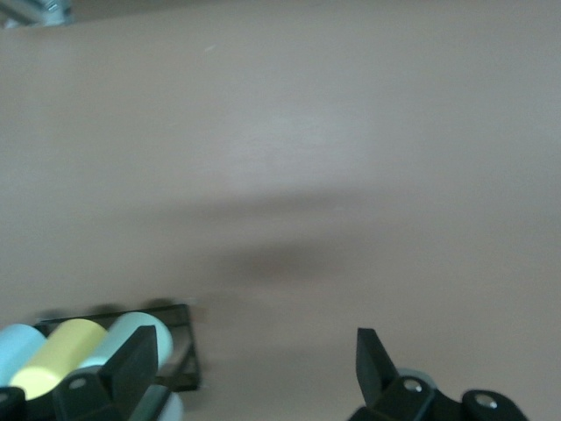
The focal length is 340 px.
<question>What's the distance between the surface at (487, 174) and the surface at (520, 234) (cm)?</question>
<answer>about 10.0 cm</answer>
<question>What distance separates the surface at (47, 70) from the camera (cm)?</question>
<answer>about 45.4 cm</answer>
<question>How far from the surface at (117, 103) is the surface at (184, 117) (cm)?</question>
<answer>about 9.3 cm</answer>
<question>How far off is the surface at (487, 174) from whoever took this picture (cm)?</question>
<answer>about 46.9 cm</answer>
<question>Depth reading at the surface at (117, 103) (cm)?</question>
<answer>about 45.9 cm</answer>
<question>depth from camera for the surface at (520, 234)
(in cm)</question>
<answer>about 48.0 cm</answer>
